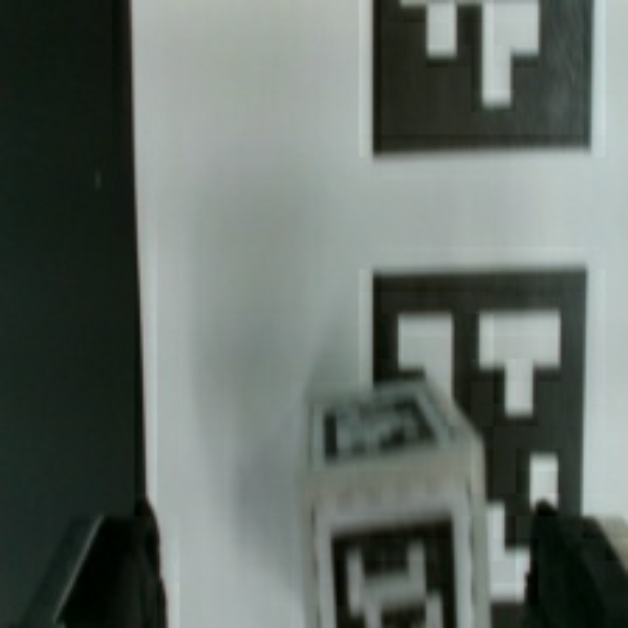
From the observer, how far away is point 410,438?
0.257ft

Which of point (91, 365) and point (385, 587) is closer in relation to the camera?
point (385, 587)

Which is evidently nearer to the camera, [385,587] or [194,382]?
[385,587]

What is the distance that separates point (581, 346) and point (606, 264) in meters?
0.011

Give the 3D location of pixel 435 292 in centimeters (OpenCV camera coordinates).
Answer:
(2.6, -0.2, 9.9)

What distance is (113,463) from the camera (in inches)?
4.01

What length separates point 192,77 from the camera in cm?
9.7

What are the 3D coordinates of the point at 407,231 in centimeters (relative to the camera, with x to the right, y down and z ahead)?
(2.0, -1.0, 9.9)

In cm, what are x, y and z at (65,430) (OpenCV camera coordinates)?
(-5.8, 1.6, 10.2)

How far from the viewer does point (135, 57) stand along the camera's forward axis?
0.097m

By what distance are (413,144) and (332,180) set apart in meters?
0.018

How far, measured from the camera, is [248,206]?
0.098 metres

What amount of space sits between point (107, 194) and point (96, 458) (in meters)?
0.034

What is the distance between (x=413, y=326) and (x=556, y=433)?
3.5cm

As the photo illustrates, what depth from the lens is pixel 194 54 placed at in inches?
3.81

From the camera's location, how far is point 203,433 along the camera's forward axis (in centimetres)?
10.1

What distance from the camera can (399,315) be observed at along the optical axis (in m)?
0.100

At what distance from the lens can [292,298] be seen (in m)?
0.099

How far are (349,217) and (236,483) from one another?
0.043 meters

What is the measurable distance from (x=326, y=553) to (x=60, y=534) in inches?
2.69
